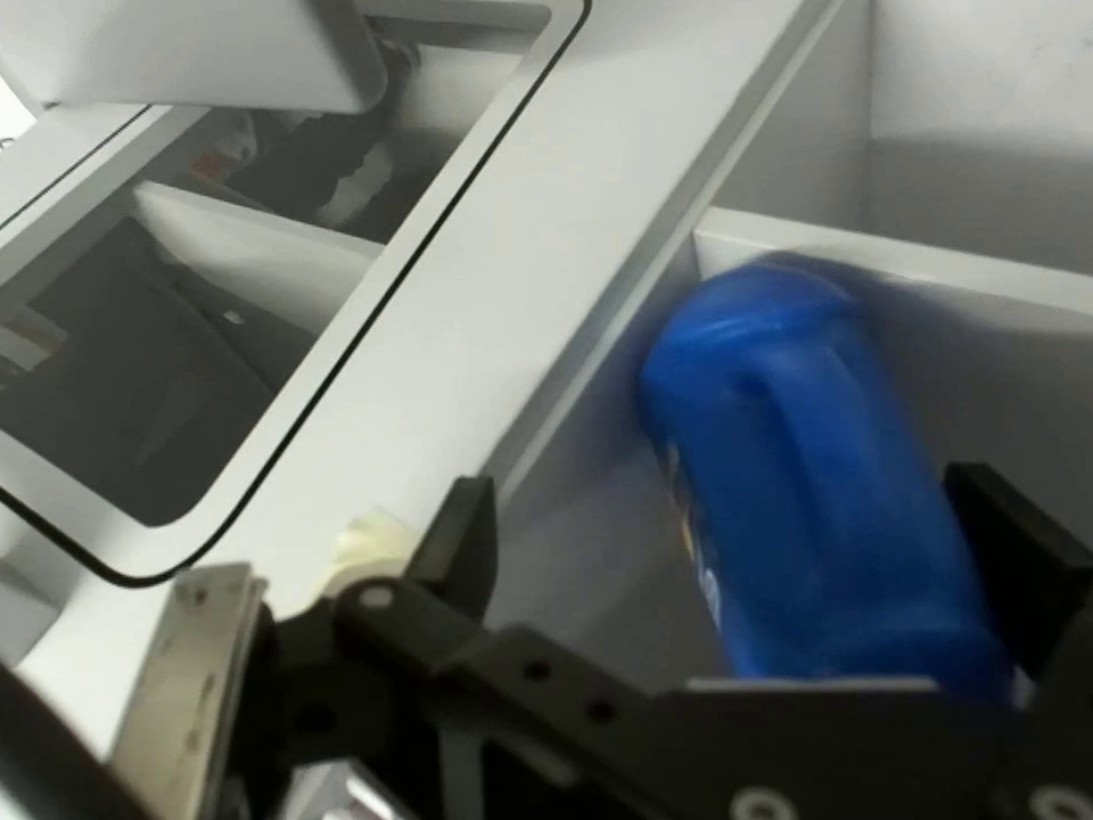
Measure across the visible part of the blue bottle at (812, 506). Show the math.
Physical size ≈ 4.7 cm
Edge pixels: (692, 552), (933, 462)
Apparent size = √((933 - 692)² + (552 - 462)²) = 257 px
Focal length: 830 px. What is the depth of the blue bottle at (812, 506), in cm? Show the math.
Depth = focal length × physical size / apparent size = 830 × 4.7 / 257 = 15.2 cm
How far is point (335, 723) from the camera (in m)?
0.11
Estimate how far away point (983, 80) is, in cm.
25.2
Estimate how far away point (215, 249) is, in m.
0.30
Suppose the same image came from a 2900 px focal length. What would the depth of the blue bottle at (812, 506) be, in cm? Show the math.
Depth = focal length × physical size / apparent size = 2900 × 4.7 / 257 = 53.0 cm
